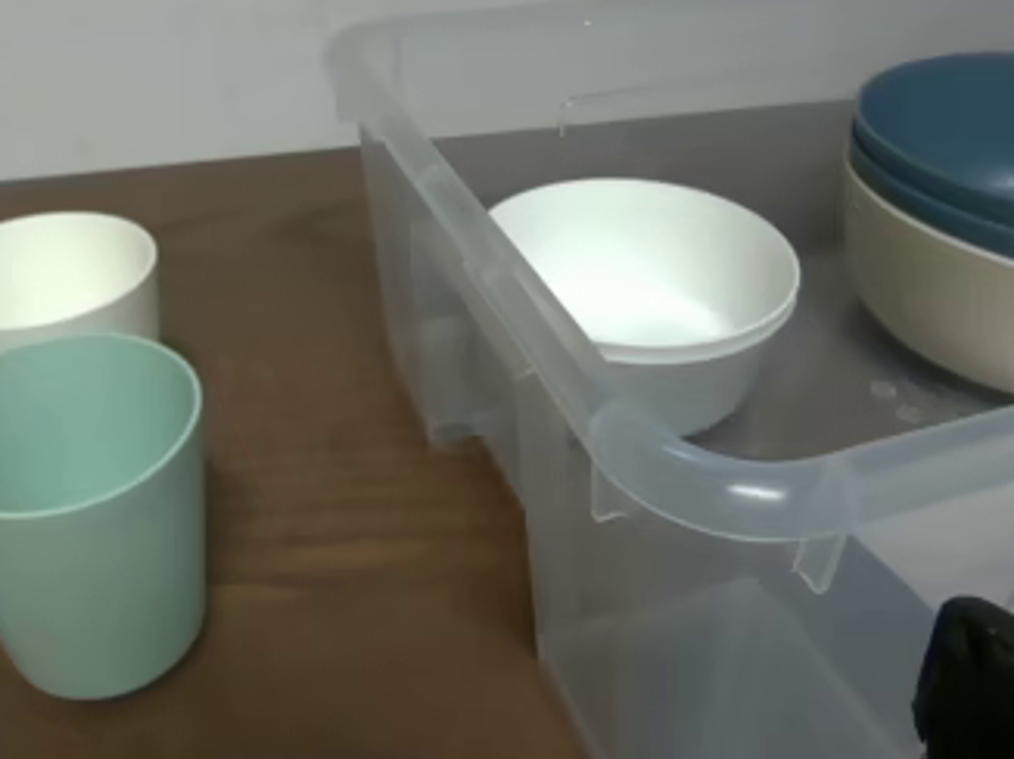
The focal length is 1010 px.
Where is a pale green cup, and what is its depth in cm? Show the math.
Pixel: (54, 437)
Opposite edges: (50, 344), (60, 695)
Span in the image = √((60 - 50)² + (695 - 344)²) = 351 px
Physical span ≈ 10.0 cm
Depth = focal length × physical span / span in the image = 1010 × 10.0 / 351 = 28.8 cm
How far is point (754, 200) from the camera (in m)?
0.454
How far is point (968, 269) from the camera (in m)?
0.347
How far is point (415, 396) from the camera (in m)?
0.396
